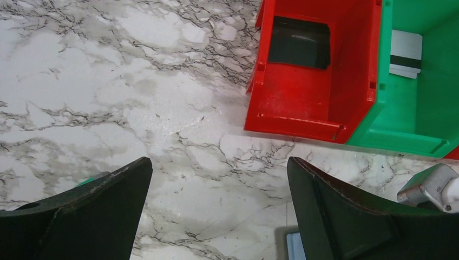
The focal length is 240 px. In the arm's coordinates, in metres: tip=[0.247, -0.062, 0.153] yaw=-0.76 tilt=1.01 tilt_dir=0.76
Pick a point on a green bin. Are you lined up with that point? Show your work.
Green bin: pixel (410, 123)
Spot straight below the gripper: (216, 163)
Offset right in the picture ≈ 0.257 m
Offset up in the picture ≈ 0.050 m
Picture right, in the arm's axes = (cos(yaw), sin(yaw)) = (cos(-0.76), sin(-0.76)) = (0.725, -0.689)
Picture up, in the arm's axes = (-sin(yaw), cos(yaw)) = (0.689, 0.725)
Move = offset right × picture right + offset up × picture up = 0.257 × (0.725, -0.689) + 0.050 × (0.689, 0.725) = (0.221, -0.141) m
Goal = tip + move = (0.247, -0.062) + (0.221, -0.141) = (0.468, -0.203) m
Length of the move = √(0.221² + (-0.141)²) = 0.262 m
Lined up (within 0.02 m)? 0.262 ≥ 0.02, so no
